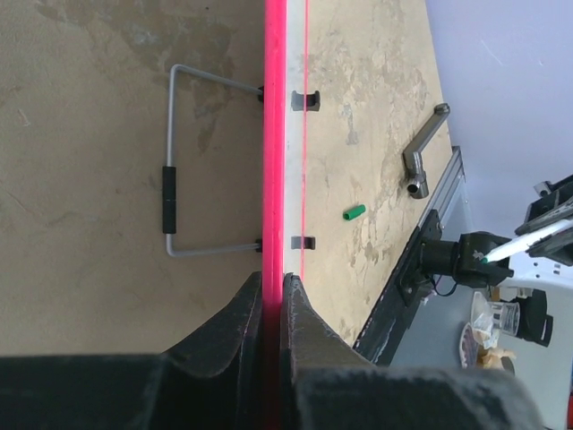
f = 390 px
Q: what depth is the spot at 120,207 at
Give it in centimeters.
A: 28.1 centimeters
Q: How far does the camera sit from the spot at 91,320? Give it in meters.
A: 0.269 meters
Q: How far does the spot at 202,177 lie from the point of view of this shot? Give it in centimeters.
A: 33.5 centimeters
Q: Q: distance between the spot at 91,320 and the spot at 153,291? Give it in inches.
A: 1.9 inches
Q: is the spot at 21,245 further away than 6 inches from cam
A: Yes
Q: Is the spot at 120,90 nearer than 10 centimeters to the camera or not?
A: No
